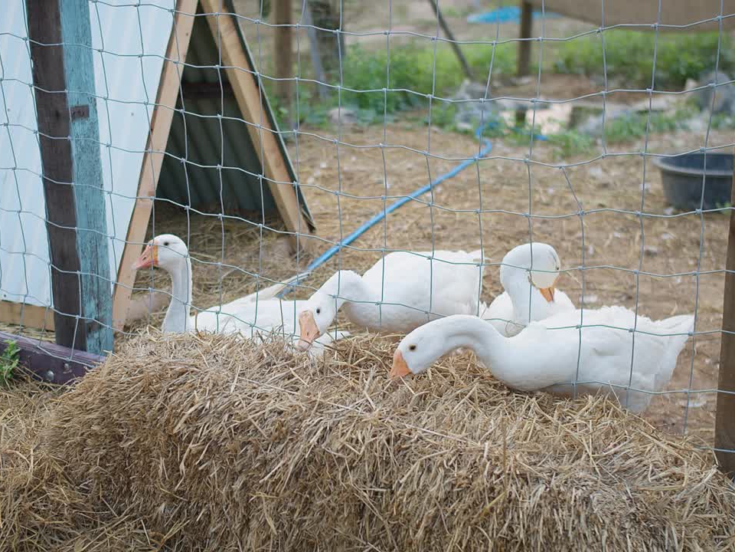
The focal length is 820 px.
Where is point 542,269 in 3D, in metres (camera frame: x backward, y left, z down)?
(-3.78, -0.79, -0.03)

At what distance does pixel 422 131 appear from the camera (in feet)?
30.3

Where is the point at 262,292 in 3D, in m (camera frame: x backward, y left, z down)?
(-4.40, 0.56, 0.09)

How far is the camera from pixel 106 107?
13.3ft

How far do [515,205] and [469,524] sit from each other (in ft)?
16.7

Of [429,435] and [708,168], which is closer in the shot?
[429,435]

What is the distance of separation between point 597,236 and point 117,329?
155 inches

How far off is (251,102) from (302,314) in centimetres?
212

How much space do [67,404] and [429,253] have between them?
204 centimetres

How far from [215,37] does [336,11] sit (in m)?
7.40

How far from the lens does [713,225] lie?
6.88m

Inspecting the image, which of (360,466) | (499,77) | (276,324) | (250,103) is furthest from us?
(499,77)

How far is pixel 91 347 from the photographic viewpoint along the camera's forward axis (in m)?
3.49

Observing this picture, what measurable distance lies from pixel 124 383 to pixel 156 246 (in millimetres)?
1296

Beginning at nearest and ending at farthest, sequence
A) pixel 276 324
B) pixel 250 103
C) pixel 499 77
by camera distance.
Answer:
pixel 276 324 → pixel 250 103 → pixel 499 77

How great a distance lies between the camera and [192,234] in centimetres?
577

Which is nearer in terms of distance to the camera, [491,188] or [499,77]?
[491,188]

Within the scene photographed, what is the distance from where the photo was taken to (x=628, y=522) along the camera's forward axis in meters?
2.17

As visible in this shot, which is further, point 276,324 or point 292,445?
point 276,324

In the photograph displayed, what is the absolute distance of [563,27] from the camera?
720 inches

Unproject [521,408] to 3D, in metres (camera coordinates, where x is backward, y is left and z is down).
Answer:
(-2.60, -0.48, 0.41)

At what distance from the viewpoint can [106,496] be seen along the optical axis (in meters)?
2.91

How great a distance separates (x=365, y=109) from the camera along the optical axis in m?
9.95
